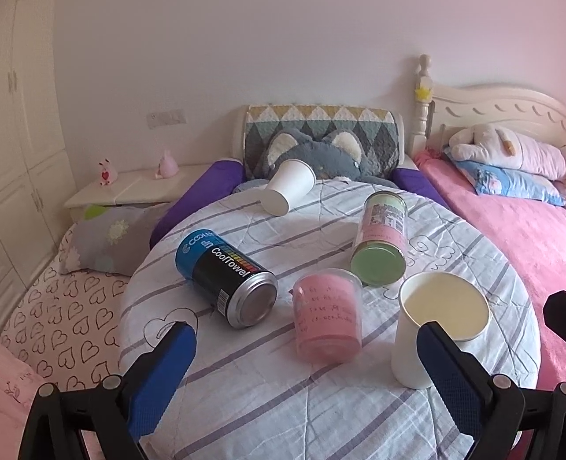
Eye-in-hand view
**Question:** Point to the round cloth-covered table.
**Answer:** [311, 419]

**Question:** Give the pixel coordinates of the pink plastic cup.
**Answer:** [328, 313]

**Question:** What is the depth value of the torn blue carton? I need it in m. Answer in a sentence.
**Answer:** This image doesn't seem to have a torn blue carton in it.

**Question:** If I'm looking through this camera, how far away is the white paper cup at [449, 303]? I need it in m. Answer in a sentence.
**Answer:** Seen from the camera, the white paper cup at [449, 303] lies at a depth of 0.175 m.

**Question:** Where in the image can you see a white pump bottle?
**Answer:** I'd need a view that shows the white pump bottle, and this one doesn't.

